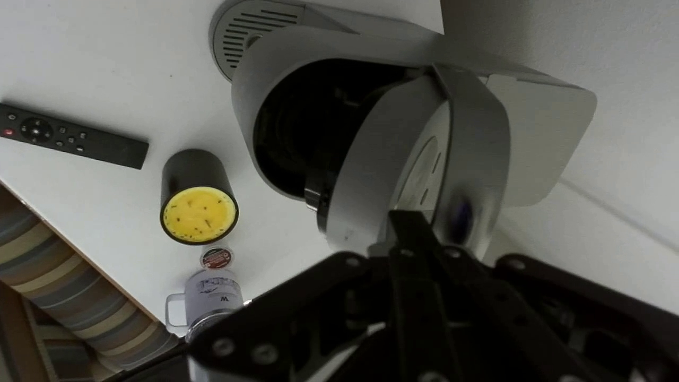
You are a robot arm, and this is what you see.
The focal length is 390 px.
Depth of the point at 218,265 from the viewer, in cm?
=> Its depth is about 59.1 cm.
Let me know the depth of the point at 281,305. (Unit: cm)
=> Close to 10.0 cm.
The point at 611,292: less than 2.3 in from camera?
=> no
